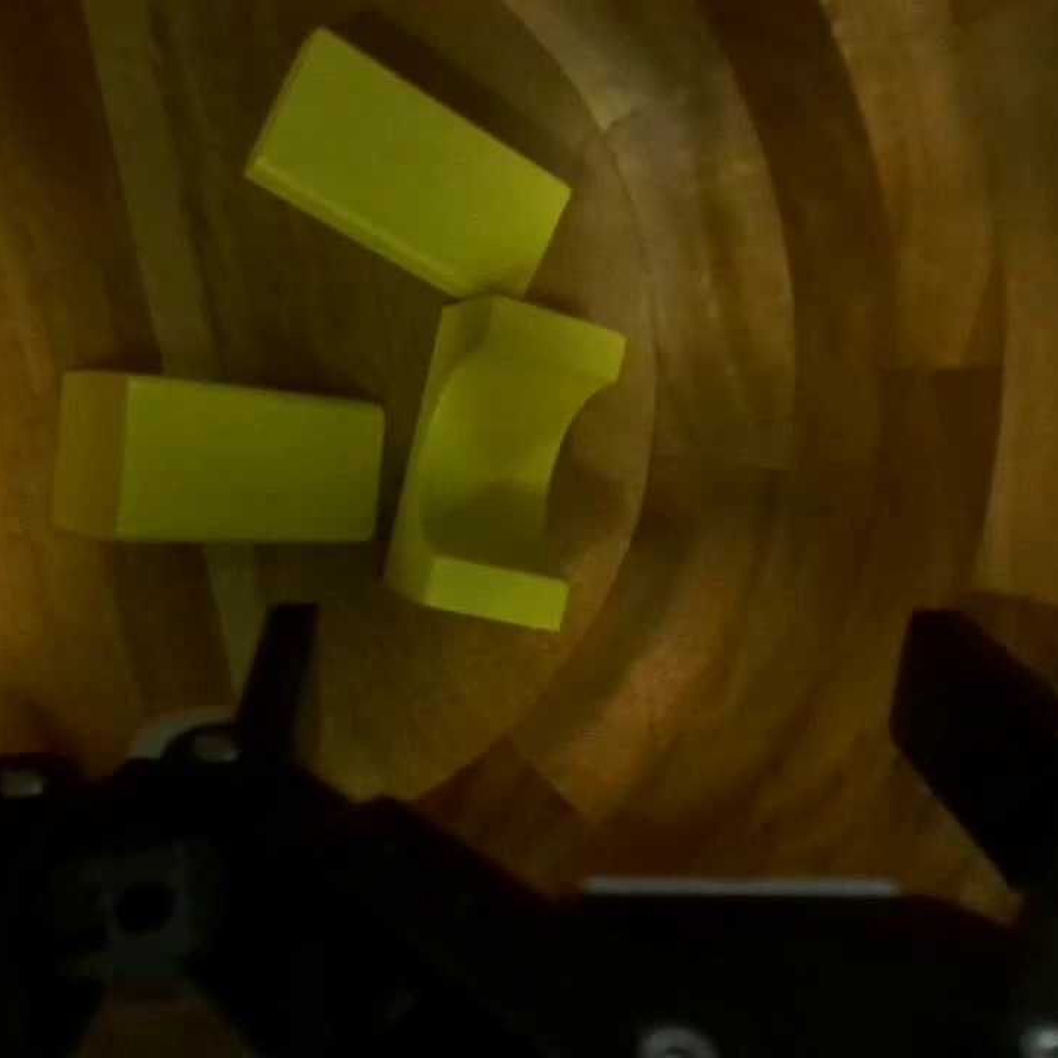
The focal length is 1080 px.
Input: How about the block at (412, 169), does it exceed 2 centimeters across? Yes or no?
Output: yes
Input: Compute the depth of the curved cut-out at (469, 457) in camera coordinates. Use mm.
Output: 222
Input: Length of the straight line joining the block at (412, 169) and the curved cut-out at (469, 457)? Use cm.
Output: 5.8
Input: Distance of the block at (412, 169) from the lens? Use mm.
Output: 207
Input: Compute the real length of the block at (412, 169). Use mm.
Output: 60
